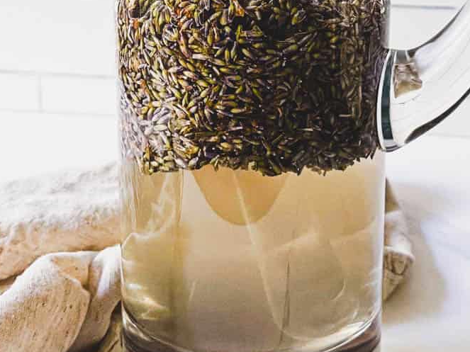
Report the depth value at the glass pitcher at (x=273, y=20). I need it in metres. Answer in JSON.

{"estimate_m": 0.487}

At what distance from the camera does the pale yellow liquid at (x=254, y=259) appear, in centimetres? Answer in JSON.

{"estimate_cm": 50.2}

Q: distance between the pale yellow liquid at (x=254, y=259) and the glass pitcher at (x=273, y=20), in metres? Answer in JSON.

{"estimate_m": 0.077}

